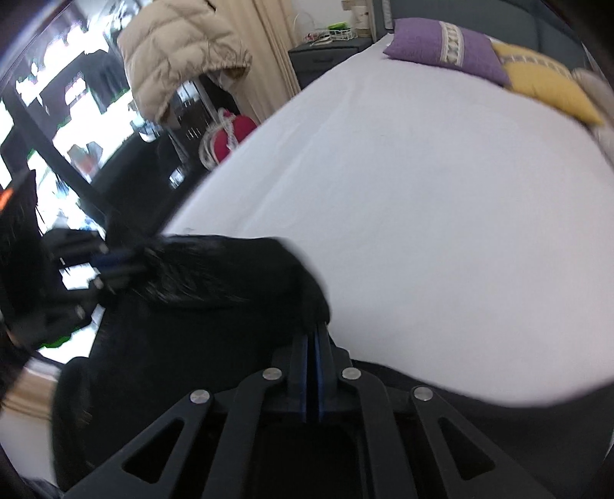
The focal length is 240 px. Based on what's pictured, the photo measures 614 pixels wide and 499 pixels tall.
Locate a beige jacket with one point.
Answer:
(180, 50)

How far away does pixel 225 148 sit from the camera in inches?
41.20

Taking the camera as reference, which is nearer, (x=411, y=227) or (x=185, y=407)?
(x=185, y=407)

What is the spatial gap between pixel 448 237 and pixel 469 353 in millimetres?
104

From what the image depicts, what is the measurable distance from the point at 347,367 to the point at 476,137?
356mm

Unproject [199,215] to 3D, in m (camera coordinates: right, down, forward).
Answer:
(-0.139, -0.064, 0.281)

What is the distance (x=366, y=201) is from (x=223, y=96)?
1268 mm

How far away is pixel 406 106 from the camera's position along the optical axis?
302mm

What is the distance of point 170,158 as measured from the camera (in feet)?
3.826

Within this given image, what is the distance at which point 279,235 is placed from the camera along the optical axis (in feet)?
0.749

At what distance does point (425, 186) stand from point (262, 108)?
1.345 metres

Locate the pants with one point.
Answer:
(215, 292)

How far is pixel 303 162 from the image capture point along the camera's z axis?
27.8 centimetres

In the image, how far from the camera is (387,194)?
22.4 cm

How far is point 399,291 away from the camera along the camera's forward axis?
0.569ft

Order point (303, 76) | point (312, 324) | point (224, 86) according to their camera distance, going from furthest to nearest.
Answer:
1. point (303, 76)
2. point (224, 86)
3. point (312, 324)

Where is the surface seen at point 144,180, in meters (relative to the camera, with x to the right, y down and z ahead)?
(-0.958, -0.498, 1.097)

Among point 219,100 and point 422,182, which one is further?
point 219,100

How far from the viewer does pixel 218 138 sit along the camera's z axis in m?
0.999
